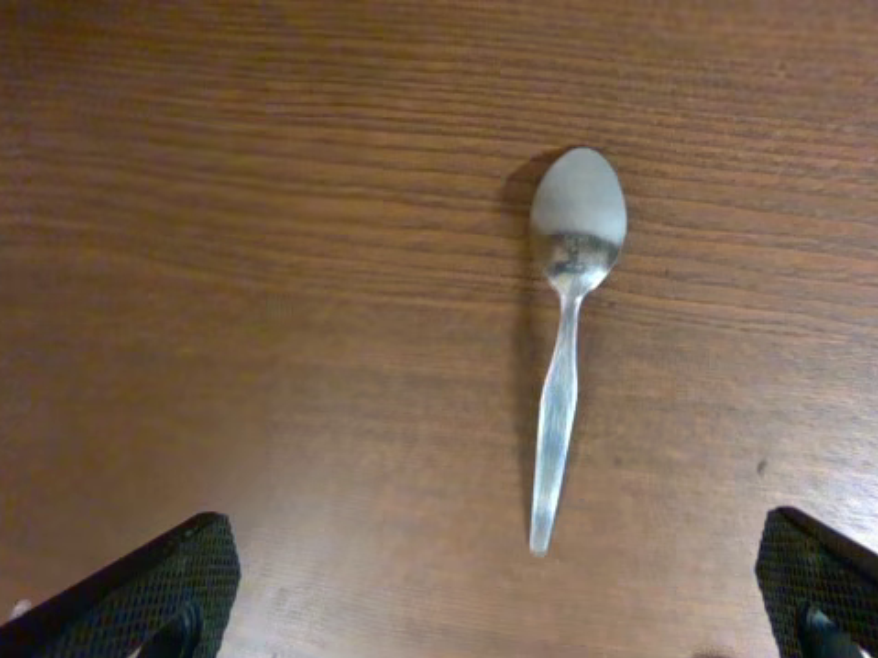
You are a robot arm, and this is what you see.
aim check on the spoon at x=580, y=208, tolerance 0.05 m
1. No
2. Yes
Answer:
2. Yes
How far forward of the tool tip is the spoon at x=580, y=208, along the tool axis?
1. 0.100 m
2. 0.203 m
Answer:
1. 0.100 m
